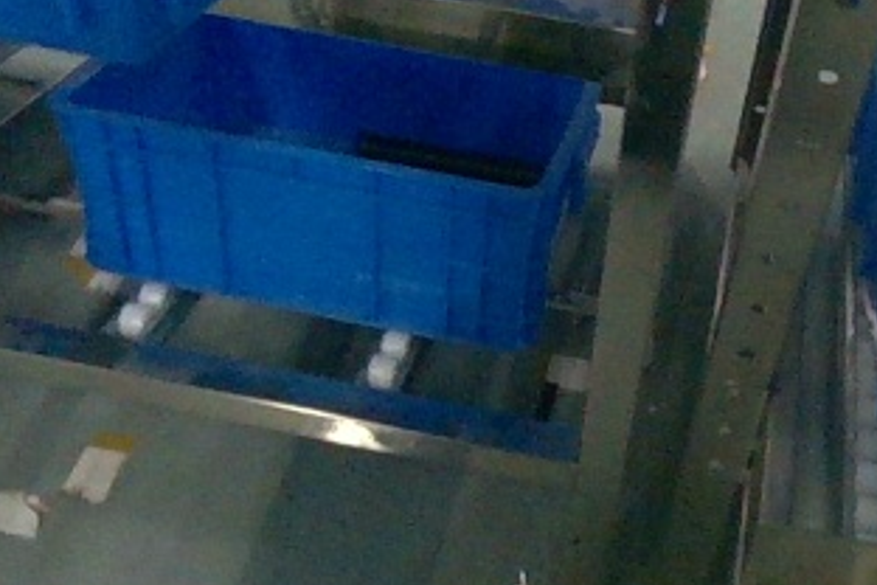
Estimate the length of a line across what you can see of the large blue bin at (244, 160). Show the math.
Actual size: about 41.3 cm
Endpoints: (63, 128), (561, 218)
Apparent size = sqrt((561 - 63)^2 + (218 - 128)^2) = 506 px
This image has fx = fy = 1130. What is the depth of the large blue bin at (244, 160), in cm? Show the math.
Distance = focal length * actual size / apparent size = 1130 * 41.3 / 506 = 92.2 cm
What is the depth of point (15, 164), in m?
1.115
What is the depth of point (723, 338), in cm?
82.7
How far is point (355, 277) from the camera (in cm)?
96.3
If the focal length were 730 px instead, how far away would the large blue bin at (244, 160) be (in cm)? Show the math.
Distance = focal length * actual size / apparent size = 730 * 41.3 / 506 = 59.6 cm
